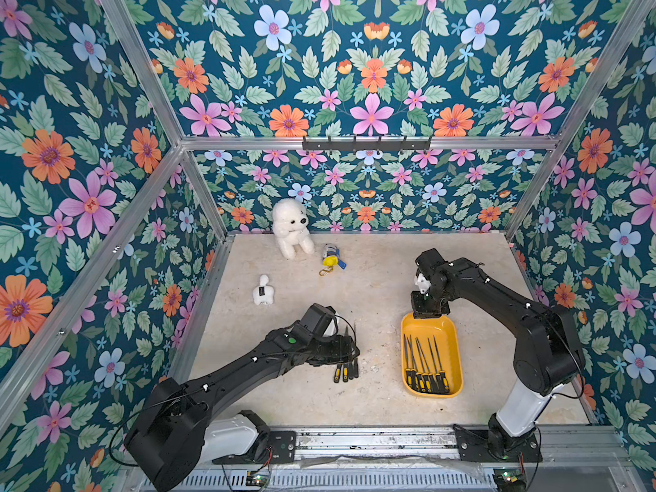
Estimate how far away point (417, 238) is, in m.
1.22
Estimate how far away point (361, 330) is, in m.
0.96
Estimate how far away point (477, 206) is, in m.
1.17
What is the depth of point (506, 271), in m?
1.11
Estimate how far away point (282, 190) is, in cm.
110.9
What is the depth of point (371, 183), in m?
1.09
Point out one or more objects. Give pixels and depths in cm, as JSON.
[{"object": "yellow blue small toy", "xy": [330, 255], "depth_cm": 109.6}, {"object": "white plush seal toy", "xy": [290, 220], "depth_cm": 103.1}]
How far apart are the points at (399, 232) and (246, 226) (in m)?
0.64
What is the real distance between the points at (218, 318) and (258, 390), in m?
0.28
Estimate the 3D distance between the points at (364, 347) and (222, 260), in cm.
65.6
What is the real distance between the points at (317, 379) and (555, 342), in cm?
60.3
